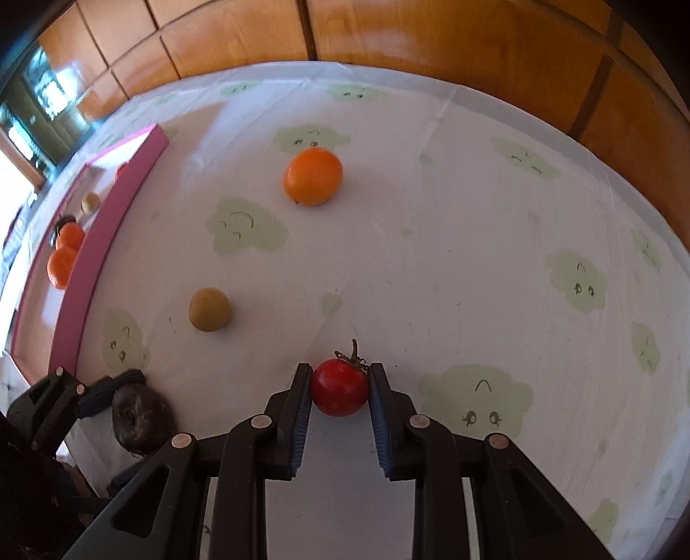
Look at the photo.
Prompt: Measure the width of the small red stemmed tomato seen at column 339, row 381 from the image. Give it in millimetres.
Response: Close to 27mm.

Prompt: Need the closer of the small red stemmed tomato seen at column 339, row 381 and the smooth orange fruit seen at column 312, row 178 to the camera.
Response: The small red stemmed tomato, I think.

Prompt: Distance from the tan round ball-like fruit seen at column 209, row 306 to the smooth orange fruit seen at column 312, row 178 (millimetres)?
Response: Close to 93mm.

